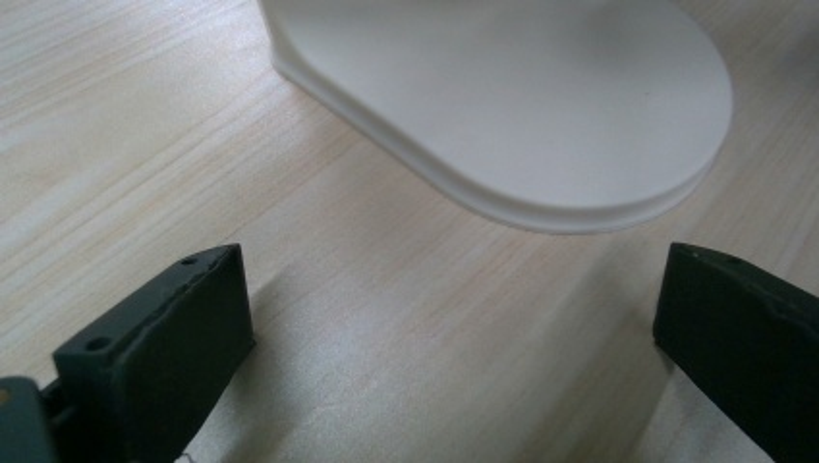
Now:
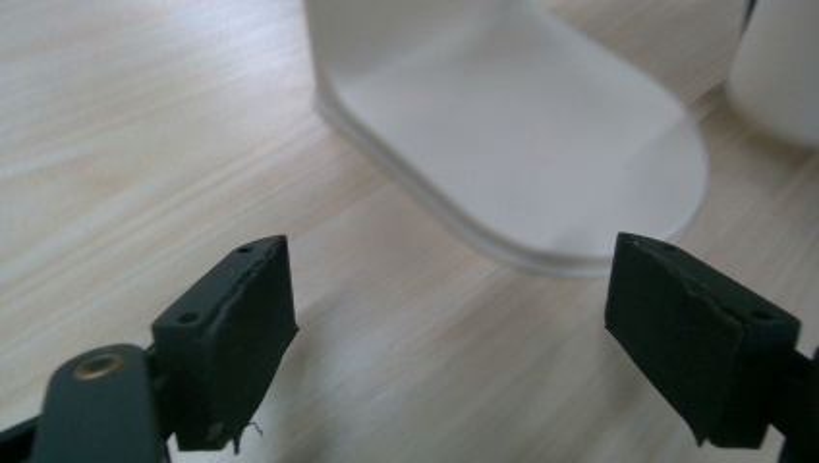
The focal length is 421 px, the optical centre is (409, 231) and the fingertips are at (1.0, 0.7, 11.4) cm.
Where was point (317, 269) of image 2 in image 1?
[288, 247]
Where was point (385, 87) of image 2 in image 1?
[347, 32]
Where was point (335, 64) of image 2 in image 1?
[285, 11]
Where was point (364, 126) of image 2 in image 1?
[327, 80]
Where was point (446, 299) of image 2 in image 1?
[437, 267]
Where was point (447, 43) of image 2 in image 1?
out of view
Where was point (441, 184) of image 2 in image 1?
[420, 136]
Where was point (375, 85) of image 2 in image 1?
[335, 33]
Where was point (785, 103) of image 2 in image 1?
out of view
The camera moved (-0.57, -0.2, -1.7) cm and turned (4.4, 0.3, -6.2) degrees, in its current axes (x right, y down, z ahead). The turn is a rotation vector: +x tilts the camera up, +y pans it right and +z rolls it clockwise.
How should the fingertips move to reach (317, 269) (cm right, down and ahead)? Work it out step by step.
In image 1: (288, 247)
Lens distortion: small
Corrected for the turn = (288, 247) rotated by (-4.4, -0.3, 6.2) degrees = (282, 266)
Parallax in x = 282 - 317 = -35 px
Pixels from centre = 282 - 409 = -127 px
Depth = (focal length · move right - pixels from centre · move ahead) / parallax = (421 · (-0.57) - (-127) · (-1.7)) / (-35) = (-239.97 - 215.9) / (-35) = -455.87 / (-35) = 13.0 cm
Right of the camera = (x - centre x) · depth / focal length = (317 - 409) · 13.0 / 421 = -2.8 cm
Down from the camera = (y - centre y) · depth / focal length = (269 - 231) · 13.0 / 421 = 1.2 cm
Offset = (right, down, depth) - fingertips = (-2.8, 1.2, 13.0) - (1.0, 0.7, 11.4) = (-3.8, 0.5, 1.6) cm
If I closed now, would that point be between the fingertips? maybe
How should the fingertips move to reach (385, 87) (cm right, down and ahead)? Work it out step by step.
In image 1: (347, 32)
Lens distortion: small
Corrected for the turn = (347, 32) rotated by (-4.4, -0.3, 6.2) degrees = (366, 65)
Parallax in y = 65 - 87 = -22 px
Pixels from centre = 65 - 231 = -166 px
Depth = (focal length · move down - pixels from centre · move ahead) / parallax = (421 · (-0.2) - (-166) · (-1.7)) / (-22) = (-84.2 - 282.2) / (-22) = -366.4 / (-22) = 16.7 cm
Right of the camera = (x - centre x) · depth / focal length = (385 - 409) · 16.7 / 421 = -1.0 cm
Down from the camera = (y - centre y) · depth / focal length = (87 - 231) · 16.7 / 421 = -5.7 cm
Offset = (right, down, depth) - fingertips = (-1.0, -5.7, 16.7) - (1.0, 0.7, 11.4) = (-2.0, -6.4, 5.3) cm
If I closed now, would that point be between the fingertips? no
